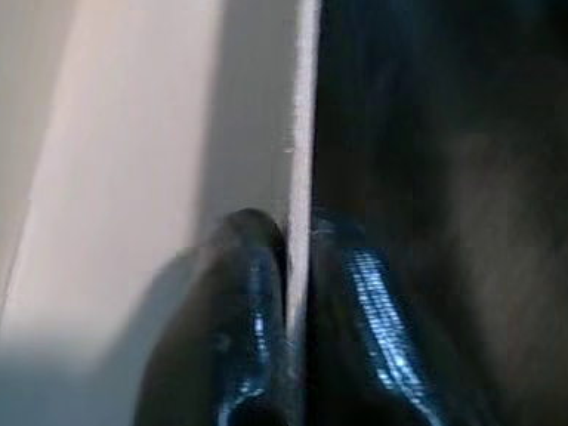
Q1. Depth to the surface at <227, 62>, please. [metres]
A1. 0.135 metres.

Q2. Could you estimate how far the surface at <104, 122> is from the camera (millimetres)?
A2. 140 millimetres.

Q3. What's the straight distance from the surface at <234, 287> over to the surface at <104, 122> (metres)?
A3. 0.086 metres.

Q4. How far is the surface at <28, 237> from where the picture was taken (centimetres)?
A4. 13.6 centimetres.

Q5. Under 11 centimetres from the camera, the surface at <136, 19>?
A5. No.

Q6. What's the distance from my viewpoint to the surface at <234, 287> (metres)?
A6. 0.069 metres.

